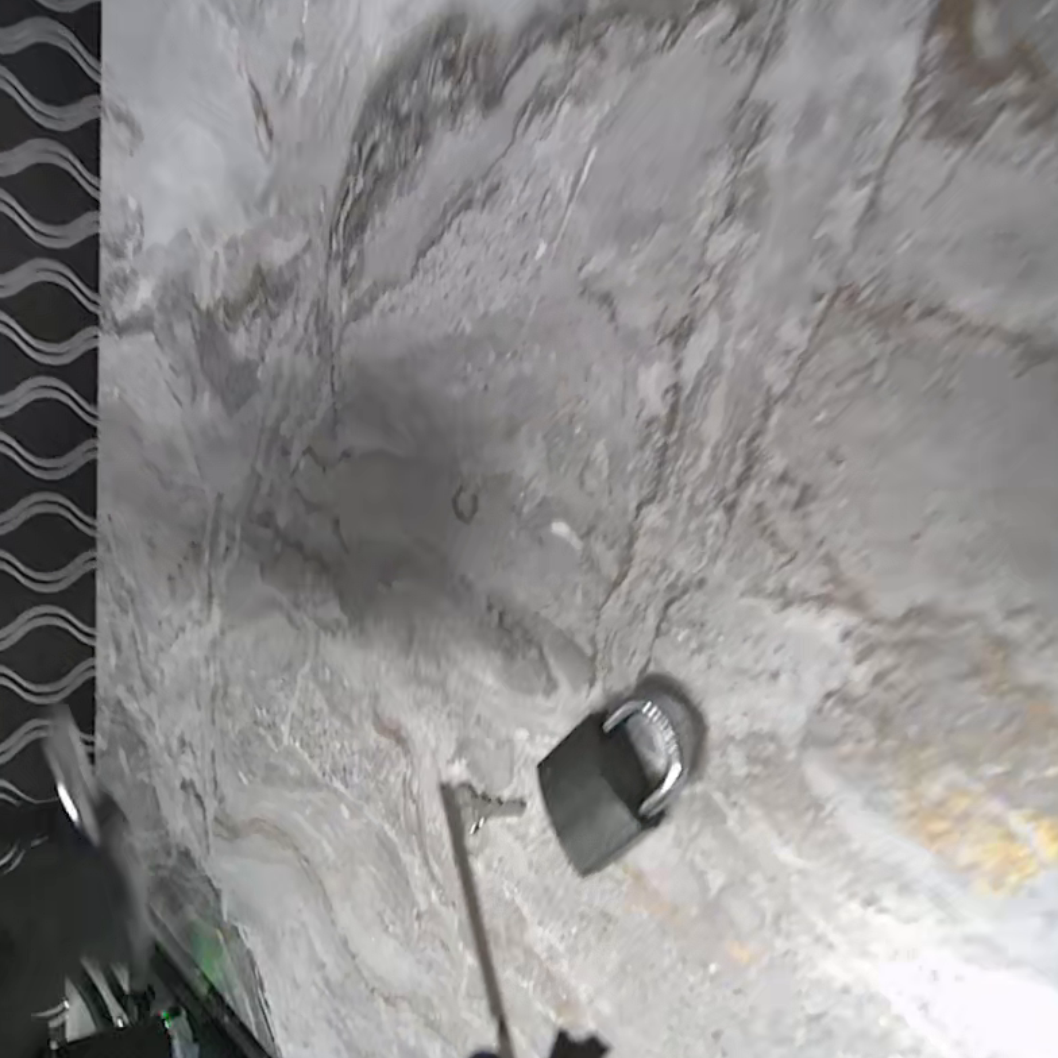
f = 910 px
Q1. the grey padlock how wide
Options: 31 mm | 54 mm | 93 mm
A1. 31 mm

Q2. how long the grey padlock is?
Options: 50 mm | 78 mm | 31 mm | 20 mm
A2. 50 mm

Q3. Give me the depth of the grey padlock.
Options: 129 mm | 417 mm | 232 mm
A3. 232 mm

